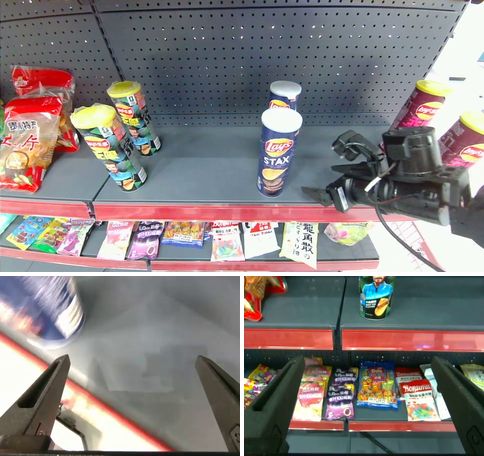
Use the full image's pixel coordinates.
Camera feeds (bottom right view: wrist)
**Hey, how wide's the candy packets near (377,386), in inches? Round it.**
6 in.

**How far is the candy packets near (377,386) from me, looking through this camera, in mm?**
668 mm.

